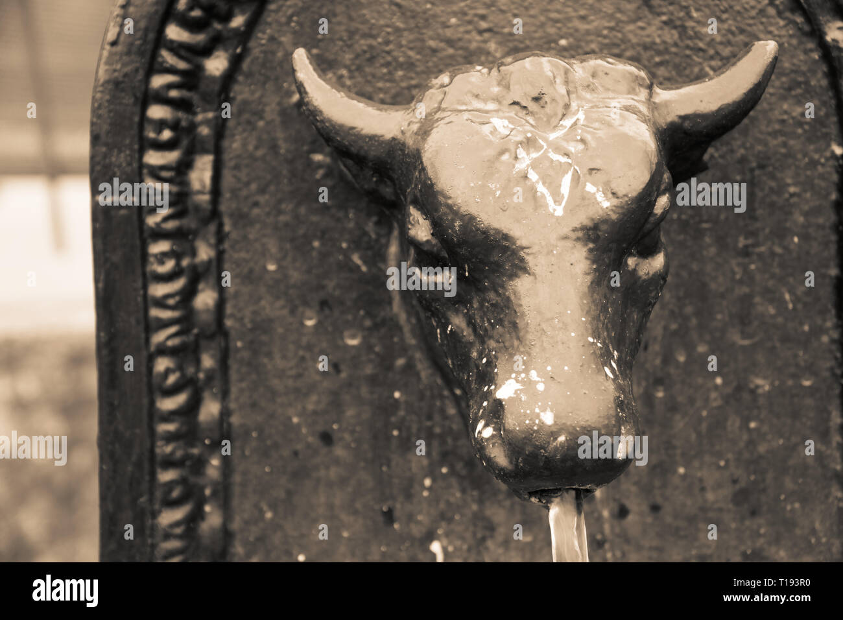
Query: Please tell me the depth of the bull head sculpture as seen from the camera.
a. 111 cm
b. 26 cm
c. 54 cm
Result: c. 54 cm
